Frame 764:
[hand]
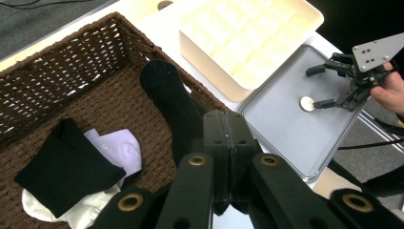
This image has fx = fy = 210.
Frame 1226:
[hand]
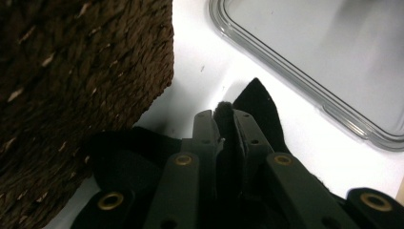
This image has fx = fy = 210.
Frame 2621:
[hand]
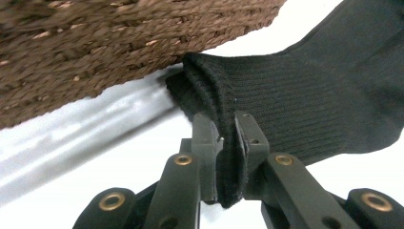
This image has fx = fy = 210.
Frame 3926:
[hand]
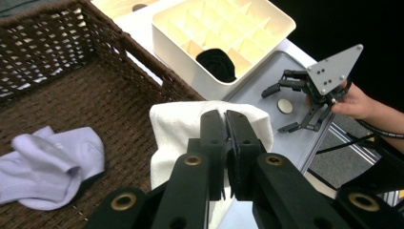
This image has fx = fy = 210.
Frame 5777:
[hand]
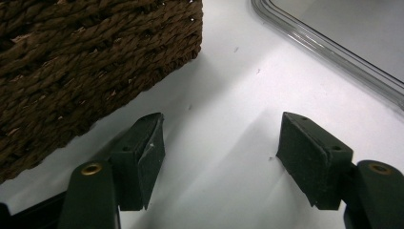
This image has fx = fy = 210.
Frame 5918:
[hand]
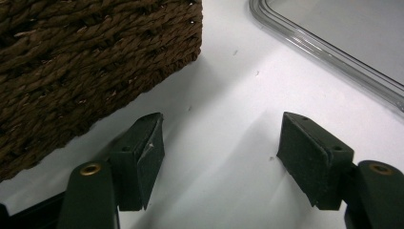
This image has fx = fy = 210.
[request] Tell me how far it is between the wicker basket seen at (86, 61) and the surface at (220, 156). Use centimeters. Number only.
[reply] 7.4
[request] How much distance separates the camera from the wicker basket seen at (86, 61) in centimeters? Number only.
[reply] 8.5
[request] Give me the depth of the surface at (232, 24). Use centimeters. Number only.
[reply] 15.5
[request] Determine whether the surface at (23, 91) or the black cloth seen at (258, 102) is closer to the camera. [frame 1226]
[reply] surface at (23, 91)
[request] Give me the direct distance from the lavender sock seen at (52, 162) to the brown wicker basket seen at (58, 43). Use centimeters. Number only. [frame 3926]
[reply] 18.2
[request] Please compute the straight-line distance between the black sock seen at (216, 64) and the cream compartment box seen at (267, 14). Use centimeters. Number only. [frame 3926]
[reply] 25.6
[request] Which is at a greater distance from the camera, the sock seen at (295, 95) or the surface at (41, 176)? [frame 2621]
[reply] sock seen at (295, 95)
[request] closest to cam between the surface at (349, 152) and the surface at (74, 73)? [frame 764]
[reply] surface at (74, 73)
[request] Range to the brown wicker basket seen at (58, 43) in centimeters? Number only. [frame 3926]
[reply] 31.1
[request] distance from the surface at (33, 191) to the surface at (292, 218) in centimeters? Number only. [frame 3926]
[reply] 32.1
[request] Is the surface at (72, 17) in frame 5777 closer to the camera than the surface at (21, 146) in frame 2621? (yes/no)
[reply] yes
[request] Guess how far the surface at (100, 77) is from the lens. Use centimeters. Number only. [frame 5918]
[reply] 9.4
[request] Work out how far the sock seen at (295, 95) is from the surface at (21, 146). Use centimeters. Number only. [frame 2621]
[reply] 14.0
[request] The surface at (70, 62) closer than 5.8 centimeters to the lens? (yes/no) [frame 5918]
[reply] no
